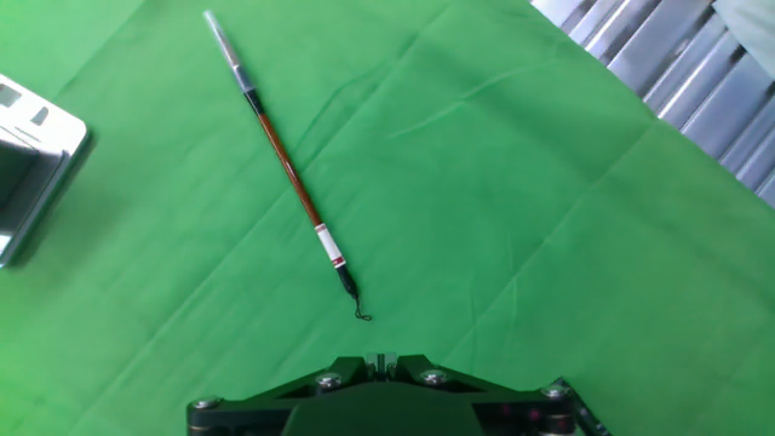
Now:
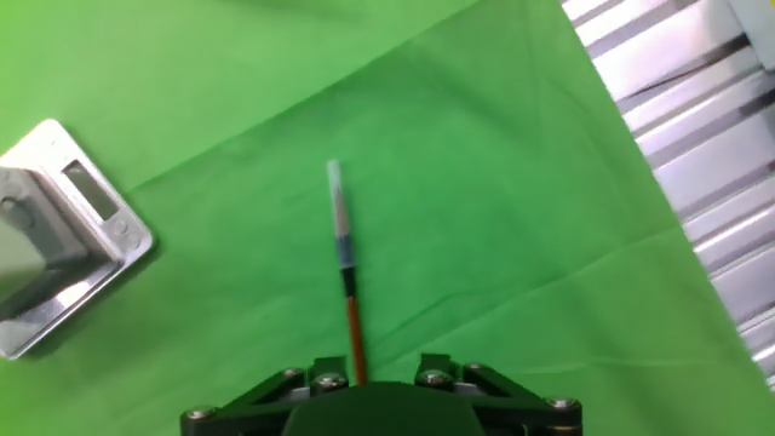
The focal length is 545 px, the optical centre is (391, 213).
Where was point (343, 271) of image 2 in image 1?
[246, 94]
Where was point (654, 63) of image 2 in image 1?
out of view
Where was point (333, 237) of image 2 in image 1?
[232, 75]
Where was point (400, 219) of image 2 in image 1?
[279, 41]
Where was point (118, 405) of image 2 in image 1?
[105, 276]
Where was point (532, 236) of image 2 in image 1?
[385, 16]
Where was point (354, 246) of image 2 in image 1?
[249, 74]
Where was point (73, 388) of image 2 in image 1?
[62, 277]
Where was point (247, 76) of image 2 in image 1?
out of view
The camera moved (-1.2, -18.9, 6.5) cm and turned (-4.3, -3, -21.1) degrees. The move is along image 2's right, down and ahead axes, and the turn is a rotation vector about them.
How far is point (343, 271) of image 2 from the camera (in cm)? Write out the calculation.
Same point in image 1: (246, 94)
Lens distortion: small
Without the rotation = (246, 94) rotated by (4.3, 3, 21.1) degrees = (333, 13)
Disparity in y = 13 - 271 = -258 px
Pixels from centre = 13 - 213 = -200 px
Depth = (focal length * move down - pixels from centre * move ahead) / disparity = (545 * (-18.9) - (-200) * 6.5) / (-258) = (-10300.5 - (-1300)) / (-258) = -9000.5 / (-258) = 34.9 cm
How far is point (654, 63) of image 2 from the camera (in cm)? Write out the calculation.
Same point in image 1: out of view, so can't triangulate
Estimated depth ≈ 34.6 cm
